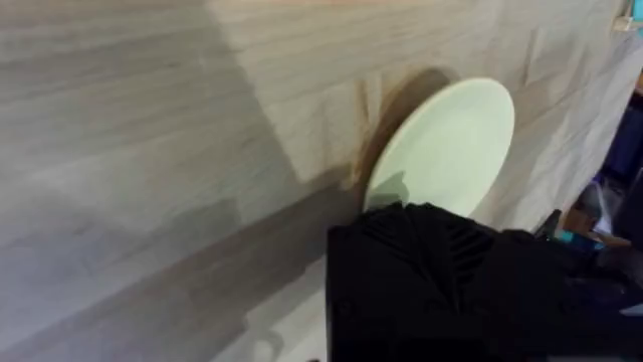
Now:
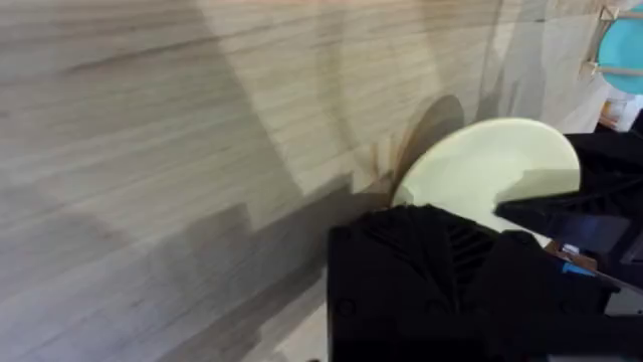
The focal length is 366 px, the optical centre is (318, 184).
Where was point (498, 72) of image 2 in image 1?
[513, 17]
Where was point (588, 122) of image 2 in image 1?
[621, 90]
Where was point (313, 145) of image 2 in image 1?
[290, 78]
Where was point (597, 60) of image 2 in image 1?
[632, 14]
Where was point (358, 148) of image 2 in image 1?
[345, 87]
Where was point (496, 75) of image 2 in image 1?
[511, 21]
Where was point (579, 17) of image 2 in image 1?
out of view
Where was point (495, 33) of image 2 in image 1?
out of view
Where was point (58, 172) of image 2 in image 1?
out of view
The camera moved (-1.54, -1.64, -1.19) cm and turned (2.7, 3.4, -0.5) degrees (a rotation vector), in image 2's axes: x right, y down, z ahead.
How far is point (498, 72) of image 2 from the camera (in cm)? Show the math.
Match in image 1: (513, 17)
Lens distortion: small
With the camera's turn undone = (513, 17) rotated by (-2.7, -3.4, 0.5) degrees = (484, 43)
Disparity in y = 43 - 72 = -29 px
Pixels from centre = 43 - 184 = -141 px
Depth = (focal length * move down - pixels from centre * move ahead) / disparity = (366 * (-1.64) - (-141) * (-1.19)) / (-29) = (-600.24 - 167.79) / (-29) = -768.03 / (-29) = 26.5 cm
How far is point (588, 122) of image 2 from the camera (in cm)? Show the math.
Match in image 1: (621, 90)
Lens distortion: small
With the camera's turn undone = (621, 90) rotated by (-2.7, -3.4, 0.5) degrees = (584, 114)
Disparity in y = 114 - 122 = -8 px, too small to triangulate
Depth by eye ≈ 74.5 cm
